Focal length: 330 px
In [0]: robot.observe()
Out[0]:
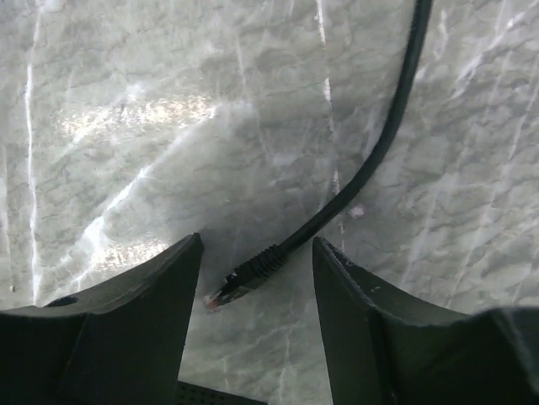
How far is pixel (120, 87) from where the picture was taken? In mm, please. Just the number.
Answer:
137
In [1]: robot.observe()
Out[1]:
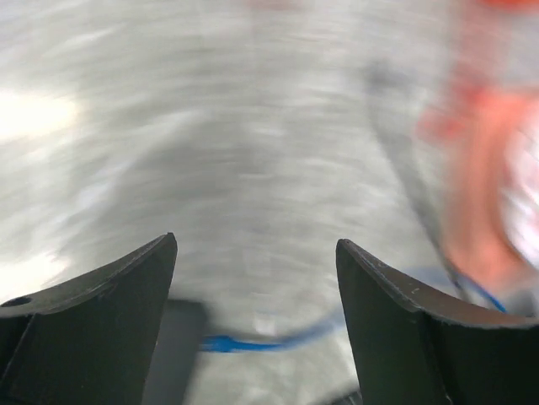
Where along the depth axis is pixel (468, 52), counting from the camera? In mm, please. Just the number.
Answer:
380
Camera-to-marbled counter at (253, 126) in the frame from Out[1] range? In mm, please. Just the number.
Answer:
275
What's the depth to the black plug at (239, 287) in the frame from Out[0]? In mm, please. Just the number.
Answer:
154
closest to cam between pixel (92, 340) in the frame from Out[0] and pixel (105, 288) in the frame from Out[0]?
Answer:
pixel (92, 340) in the frame from Out[0]
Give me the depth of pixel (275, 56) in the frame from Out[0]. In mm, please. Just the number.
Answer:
139
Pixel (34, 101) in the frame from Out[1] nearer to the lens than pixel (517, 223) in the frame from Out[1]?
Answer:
yes
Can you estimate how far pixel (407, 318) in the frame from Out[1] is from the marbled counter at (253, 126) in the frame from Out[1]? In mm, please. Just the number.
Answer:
227
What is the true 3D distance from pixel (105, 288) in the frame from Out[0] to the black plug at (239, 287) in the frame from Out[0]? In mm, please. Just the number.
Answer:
75
